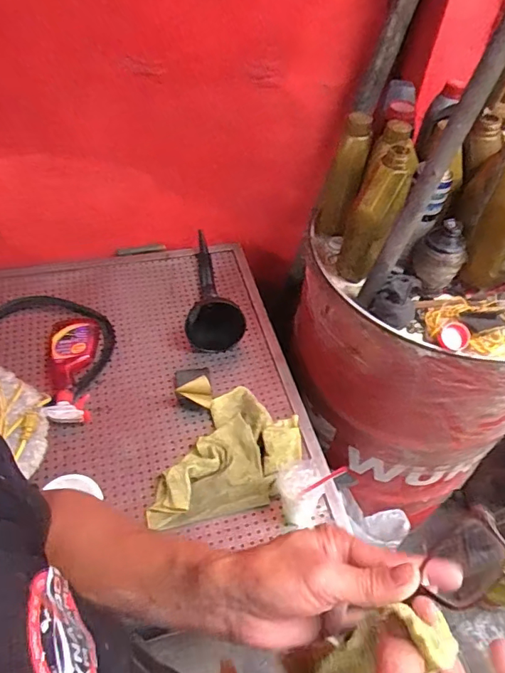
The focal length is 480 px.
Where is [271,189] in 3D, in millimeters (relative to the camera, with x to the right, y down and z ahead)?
(47, -364, 1200)

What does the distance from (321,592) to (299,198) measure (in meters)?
1.05

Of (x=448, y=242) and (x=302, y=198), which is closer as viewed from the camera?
(x=448, y=242)

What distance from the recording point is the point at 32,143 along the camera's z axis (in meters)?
1.04

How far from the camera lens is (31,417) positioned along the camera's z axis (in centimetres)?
70.7

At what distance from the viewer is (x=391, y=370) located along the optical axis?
865mm

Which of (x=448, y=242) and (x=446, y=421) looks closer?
(x=448, y=242)

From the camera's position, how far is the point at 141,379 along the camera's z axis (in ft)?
3.28

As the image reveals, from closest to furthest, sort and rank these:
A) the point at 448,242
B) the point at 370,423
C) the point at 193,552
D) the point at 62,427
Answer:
the point at 193,552, the point at 448,242, the point at 62,427, the point at 370,423

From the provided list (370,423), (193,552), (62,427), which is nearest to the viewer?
(193,552)

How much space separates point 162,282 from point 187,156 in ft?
0.99

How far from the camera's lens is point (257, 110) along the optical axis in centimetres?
108.2

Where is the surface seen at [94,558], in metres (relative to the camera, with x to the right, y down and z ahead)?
(-0.119, 0.167, 0.366)

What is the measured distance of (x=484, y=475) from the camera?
1.36 m

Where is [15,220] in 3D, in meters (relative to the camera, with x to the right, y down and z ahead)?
(-0.554, -0.272, 1.132)

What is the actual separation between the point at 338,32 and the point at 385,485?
3.333ft

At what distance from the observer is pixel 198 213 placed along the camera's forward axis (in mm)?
1223

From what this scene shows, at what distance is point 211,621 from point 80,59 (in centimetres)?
98.3

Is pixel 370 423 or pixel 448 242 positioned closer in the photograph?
pixel 448 242

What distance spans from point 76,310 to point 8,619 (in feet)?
2.92

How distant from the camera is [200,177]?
1182 millimetres

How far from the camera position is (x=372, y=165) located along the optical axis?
0.83 meters

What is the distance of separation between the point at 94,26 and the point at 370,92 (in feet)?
1.83
